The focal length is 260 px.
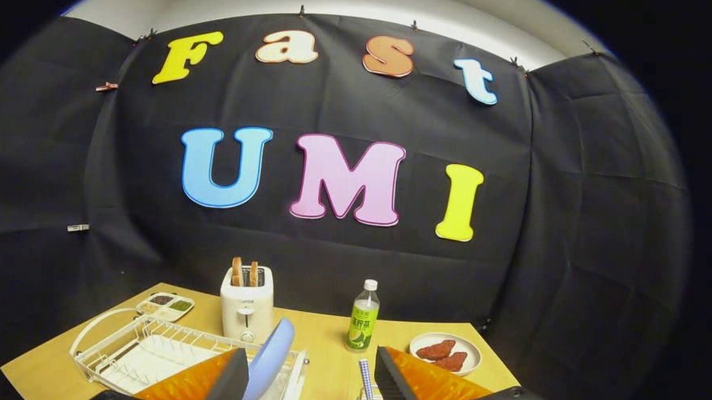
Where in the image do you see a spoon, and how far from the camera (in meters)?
(367,383), 0.293 meters

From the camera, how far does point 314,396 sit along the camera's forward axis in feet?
1.13

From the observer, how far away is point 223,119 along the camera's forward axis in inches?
29.63

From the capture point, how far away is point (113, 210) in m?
0.67

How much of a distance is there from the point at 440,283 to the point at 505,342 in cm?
44.5

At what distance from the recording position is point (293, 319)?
0.64m

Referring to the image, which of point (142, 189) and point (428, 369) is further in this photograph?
point (142, 189)

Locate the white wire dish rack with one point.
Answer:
[134, 347]

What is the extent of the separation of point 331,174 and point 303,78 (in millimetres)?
409

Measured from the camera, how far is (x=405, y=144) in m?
0.85

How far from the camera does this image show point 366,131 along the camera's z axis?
2.721 feet

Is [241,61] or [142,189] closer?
[142,189]

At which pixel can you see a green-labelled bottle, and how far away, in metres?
(363, 317), 0.518 metres

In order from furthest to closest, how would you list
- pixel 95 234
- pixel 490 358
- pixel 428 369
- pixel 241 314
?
pixel 95 234 > pixel 490 358 > pixel 241 314 > pixel 428 369

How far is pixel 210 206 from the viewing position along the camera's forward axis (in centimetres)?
73.9

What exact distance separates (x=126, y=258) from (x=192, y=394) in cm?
100.9

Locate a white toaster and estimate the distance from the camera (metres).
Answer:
[247, 306], 0.464 metres

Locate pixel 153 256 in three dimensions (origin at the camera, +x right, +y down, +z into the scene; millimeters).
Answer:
(-722, 201, 714)

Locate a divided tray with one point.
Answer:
(166, 305)

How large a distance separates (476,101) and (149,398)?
3.876 feet

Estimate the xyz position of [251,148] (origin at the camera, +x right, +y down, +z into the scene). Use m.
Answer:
(-0.317, -0.197, 0.762)

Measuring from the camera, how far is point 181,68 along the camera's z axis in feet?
2.40

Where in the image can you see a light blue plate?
(270,361)
